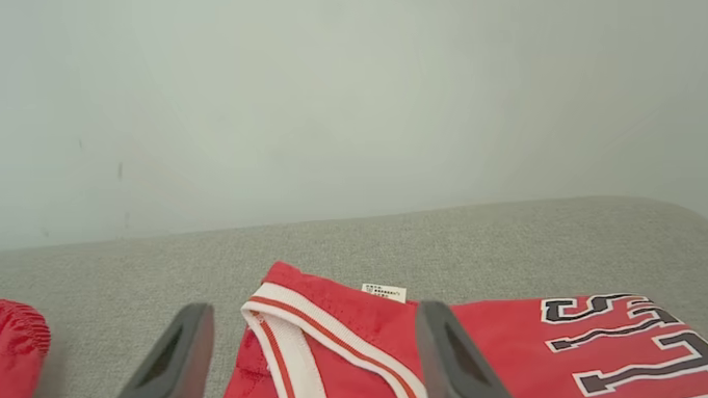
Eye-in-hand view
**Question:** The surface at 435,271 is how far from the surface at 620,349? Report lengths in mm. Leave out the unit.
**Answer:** 133

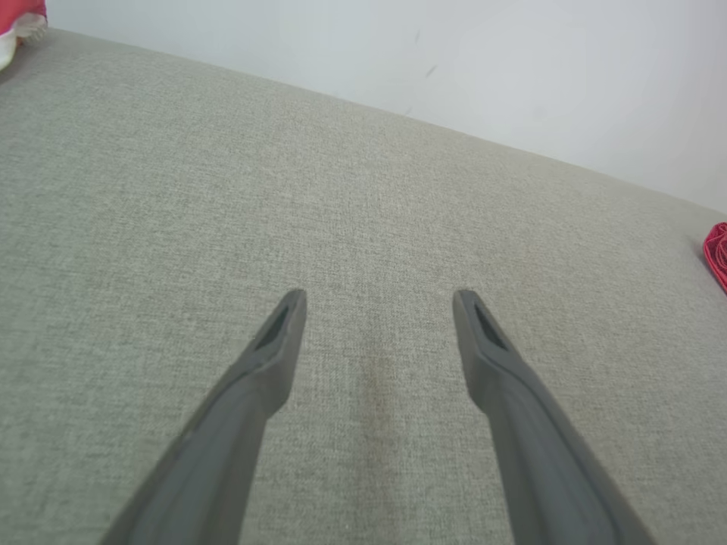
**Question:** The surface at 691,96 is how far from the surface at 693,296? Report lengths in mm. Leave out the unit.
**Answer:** 461

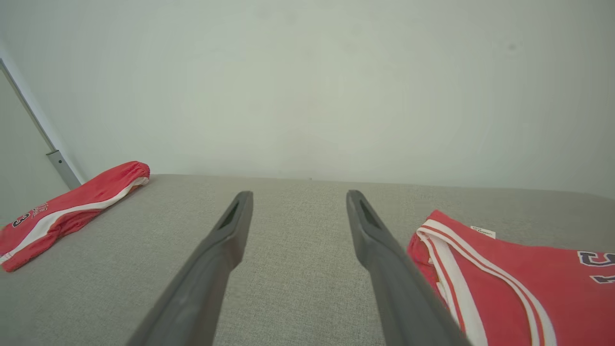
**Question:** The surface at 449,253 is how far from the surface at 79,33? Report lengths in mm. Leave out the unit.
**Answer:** 996

